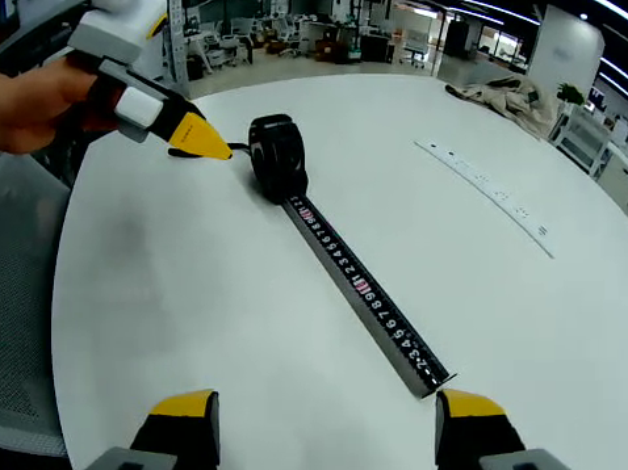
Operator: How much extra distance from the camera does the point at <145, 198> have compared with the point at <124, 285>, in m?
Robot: around 0.092 meters
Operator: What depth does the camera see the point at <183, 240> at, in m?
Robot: around 0.269 meters
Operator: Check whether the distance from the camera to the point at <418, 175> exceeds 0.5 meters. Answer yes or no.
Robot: no
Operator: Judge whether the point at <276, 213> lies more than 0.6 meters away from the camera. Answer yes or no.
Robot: no
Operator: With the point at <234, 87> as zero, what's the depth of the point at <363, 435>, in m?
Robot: around -2.832 meters
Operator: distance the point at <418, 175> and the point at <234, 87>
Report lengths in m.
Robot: around 3.342 meters
